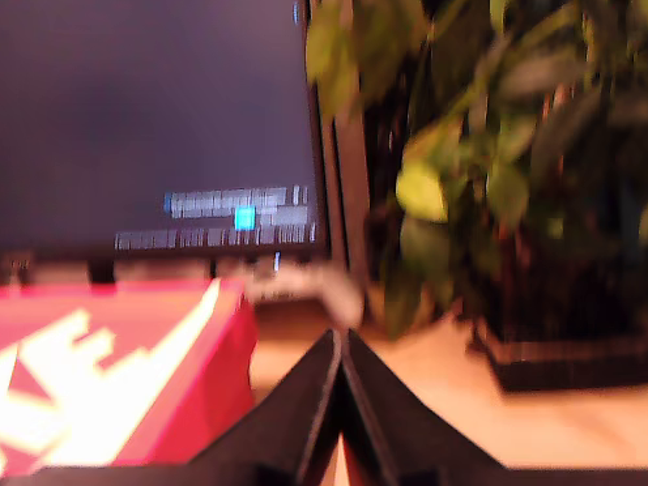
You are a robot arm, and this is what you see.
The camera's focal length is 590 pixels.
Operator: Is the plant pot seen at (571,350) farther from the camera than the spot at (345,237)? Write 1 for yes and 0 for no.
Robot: 0
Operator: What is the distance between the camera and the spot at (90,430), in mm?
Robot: 288 mm.
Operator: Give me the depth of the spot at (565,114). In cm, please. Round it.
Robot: 37 cm.
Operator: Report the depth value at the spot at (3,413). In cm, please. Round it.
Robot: 31 cm.
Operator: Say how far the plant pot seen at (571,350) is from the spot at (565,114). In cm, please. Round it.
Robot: 17 cm.
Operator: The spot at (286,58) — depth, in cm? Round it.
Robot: 43 cm.
